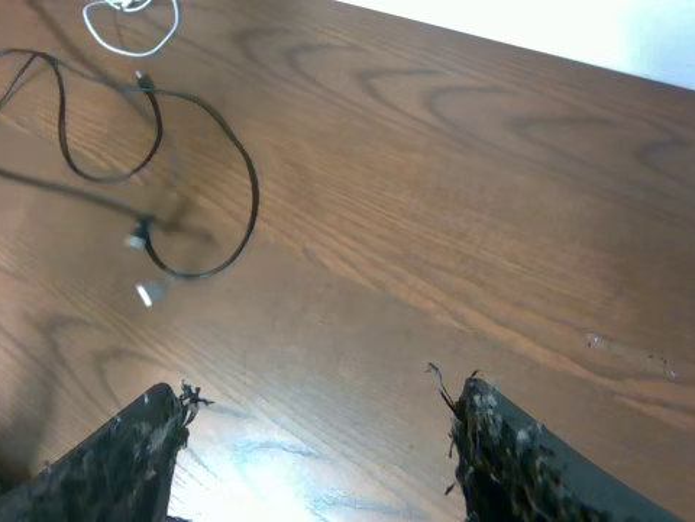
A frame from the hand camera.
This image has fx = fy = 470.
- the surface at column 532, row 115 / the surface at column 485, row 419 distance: 55.5 cm
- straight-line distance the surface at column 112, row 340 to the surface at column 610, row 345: 54.7 cm
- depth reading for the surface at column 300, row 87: 61.6 cm
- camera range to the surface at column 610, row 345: 47.9 cm
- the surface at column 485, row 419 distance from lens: 7.8 cm
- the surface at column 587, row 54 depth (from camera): 56.0 cm
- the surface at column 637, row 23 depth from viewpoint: 50.1 cm
